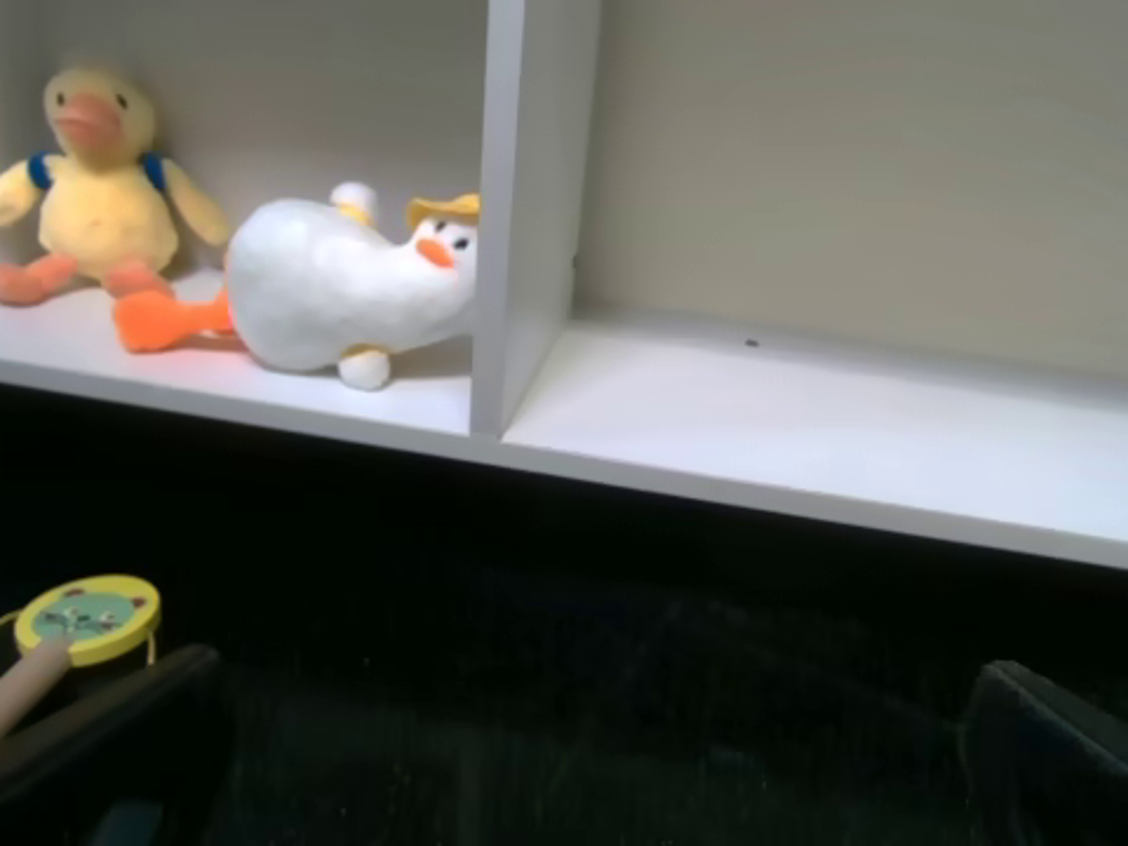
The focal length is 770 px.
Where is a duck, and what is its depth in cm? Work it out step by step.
Pixel: (339, 297)
Edges: (287, 370), (304, 201)
Size in pixels = √((304 - 287)² + (370 - 201)²) = 170 px
Real size ≈ 7.5 cm
Distance = focal length · real size / size in pixels = 770 · 7.5 / 170 = 34.0 cm
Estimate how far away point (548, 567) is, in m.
0.390
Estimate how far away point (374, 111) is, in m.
0.417
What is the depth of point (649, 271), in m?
0.456
